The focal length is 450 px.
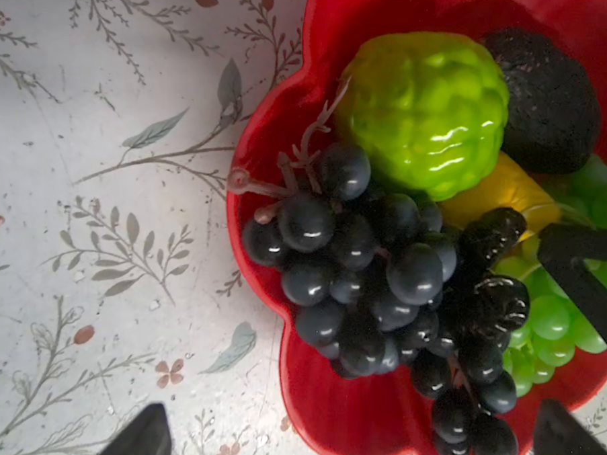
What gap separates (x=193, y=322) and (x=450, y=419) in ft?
0.39

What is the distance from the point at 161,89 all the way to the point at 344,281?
0.352ft

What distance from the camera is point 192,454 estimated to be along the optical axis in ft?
0.74

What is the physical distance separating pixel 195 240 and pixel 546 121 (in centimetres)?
17.3

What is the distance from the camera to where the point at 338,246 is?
0.498 feet

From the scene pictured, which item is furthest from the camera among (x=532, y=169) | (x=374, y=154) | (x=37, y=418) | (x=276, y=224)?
(x=532, y=169)

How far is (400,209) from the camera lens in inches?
6.11

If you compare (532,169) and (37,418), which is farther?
(532,169)

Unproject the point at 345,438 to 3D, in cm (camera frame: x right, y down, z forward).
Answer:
(1.8, 8.0, 19.8)

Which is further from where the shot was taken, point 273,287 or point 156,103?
point 156,103

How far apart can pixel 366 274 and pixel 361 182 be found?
0.106 ft

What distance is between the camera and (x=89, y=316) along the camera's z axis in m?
0.20

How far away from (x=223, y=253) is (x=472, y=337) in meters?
0.12

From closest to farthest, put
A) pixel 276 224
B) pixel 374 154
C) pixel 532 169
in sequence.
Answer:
pixel 276 224
pixel 374 154
pixel 532 169

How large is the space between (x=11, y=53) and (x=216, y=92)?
0.07 metres

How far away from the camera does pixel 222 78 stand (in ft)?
0.66

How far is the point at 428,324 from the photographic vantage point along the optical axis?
0.18 metres

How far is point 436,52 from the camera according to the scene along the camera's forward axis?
0.537 ft

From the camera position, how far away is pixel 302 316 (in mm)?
170

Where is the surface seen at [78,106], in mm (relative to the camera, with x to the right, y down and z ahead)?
(-87, -45, 183)

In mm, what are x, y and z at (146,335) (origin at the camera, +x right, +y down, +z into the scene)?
(-65, 42, 208)

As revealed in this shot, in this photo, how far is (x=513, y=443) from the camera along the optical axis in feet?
0.65
